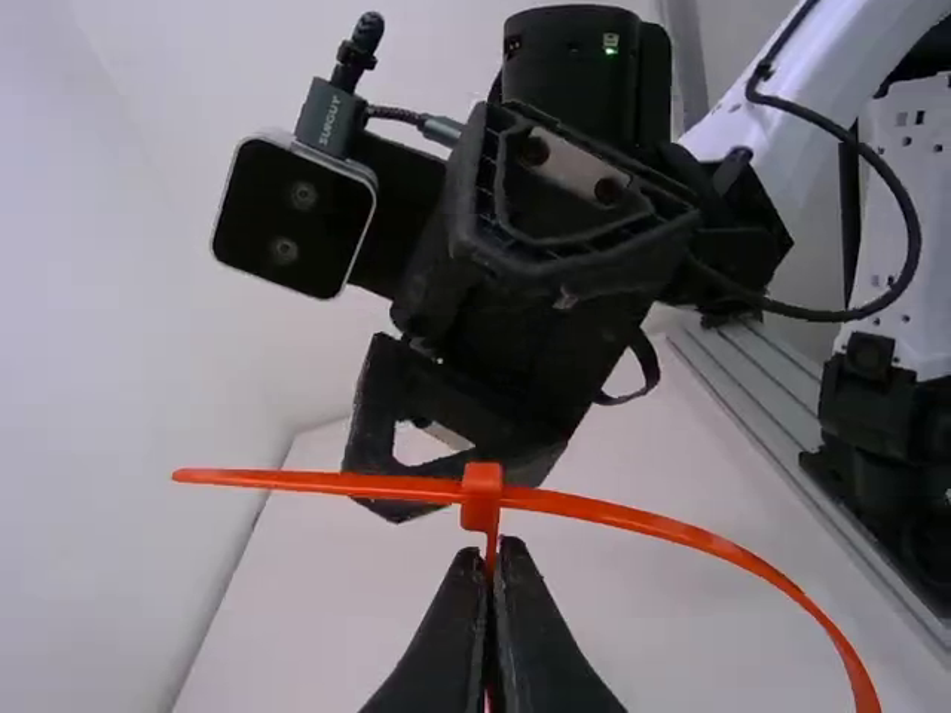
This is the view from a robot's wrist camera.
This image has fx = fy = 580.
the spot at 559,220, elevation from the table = 41.6 centimeters.
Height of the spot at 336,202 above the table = 43.4 centimeters.
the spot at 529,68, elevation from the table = 45.3 centimeters.
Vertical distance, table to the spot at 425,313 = 39.6 centimeters.
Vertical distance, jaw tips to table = 38.2 centimeters.
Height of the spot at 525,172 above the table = 42.9 centimeters.
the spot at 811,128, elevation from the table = 38.9 centimeters.
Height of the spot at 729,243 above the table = 36.3 centimeters.
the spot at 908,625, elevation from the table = 0.0 centimeters.
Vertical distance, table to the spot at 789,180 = 37.1 centimeters.
